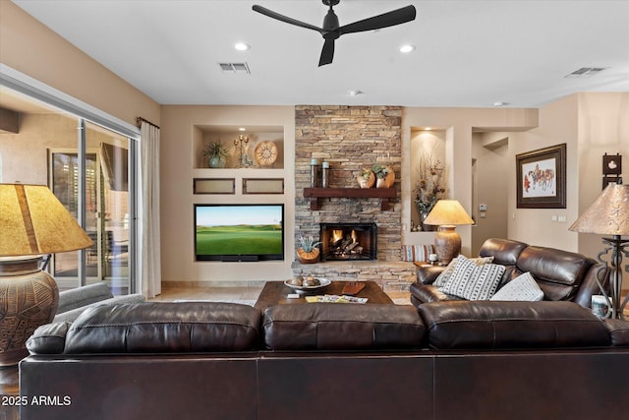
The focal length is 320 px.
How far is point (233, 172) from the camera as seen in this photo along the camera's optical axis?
5.06m

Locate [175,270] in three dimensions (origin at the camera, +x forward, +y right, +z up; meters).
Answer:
(5.05, -2.17, -0.95)

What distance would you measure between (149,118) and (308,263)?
122 inches

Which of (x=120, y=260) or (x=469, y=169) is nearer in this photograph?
(x=120, y=260)

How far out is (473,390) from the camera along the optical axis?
1080mm

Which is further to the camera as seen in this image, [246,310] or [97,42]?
[97,42]

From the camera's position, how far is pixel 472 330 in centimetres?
114

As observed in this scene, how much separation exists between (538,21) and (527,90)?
1.92 meters

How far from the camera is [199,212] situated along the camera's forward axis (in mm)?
5062

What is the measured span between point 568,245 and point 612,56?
2.43 meters

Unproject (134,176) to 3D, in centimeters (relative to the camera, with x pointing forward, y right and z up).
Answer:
(448, -249, 46)

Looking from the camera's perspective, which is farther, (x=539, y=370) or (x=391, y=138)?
(x=391, y=138)

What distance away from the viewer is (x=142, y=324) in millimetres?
1114

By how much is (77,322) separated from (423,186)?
5.06 m

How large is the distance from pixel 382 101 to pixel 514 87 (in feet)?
5.59

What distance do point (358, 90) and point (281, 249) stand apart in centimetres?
260

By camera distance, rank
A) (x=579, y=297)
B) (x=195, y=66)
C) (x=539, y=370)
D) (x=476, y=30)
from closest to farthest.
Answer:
(x=539, y=370) < (x=579, y=297) < (x=476, y=30) < (x=195, y=66)

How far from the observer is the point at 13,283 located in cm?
124

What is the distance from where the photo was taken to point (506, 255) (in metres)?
3.14

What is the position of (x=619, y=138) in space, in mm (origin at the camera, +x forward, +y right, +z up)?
(4391, 4127, 970)

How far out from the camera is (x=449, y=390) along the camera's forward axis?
1.08 m

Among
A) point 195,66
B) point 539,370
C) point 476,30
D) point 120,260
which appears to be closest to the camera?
point 539,370

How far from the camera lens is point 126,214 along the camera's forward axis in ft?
14.3
